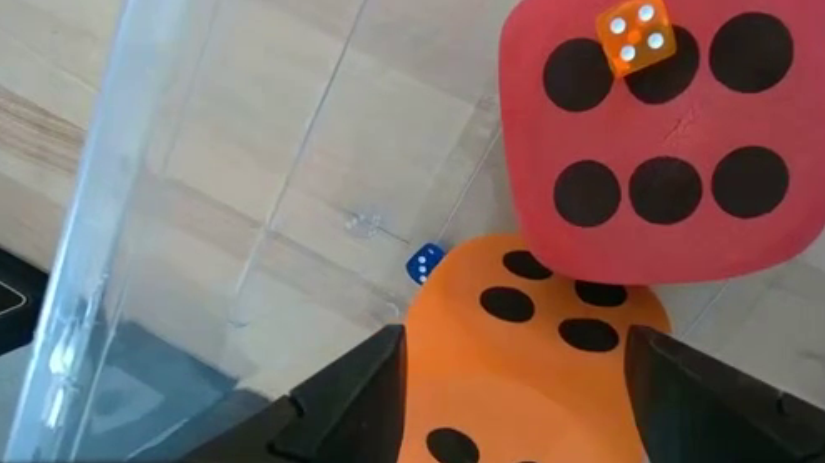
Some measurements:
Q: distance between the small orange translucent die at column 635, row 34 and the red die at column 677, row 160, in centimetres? 3.2 centimetres
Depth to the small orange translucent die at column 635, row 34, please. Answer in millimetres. 115 millimetres
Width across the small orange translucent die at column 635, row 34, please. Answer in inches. 0.6 inches
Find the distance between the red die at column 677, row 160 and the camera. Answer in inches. 5.1 inches
